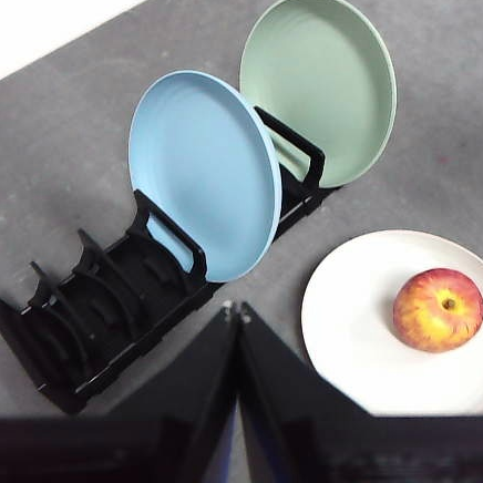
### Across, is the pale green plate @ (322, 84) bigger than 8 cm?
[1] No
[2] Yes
[2] Yes

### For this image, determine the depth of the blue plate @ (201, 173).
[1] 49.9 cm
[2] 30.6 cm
[1] 49.9 cm

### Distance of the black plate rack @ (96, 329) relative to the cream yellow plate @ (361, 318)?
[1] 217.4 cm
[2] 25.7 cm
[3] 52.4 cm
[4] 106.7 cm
[2] 25.7 cm

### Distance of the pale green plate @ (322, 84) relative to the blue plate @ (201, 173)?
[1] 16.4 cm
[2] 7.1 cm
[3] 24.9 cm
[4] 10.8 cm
[1] 16.4 cm

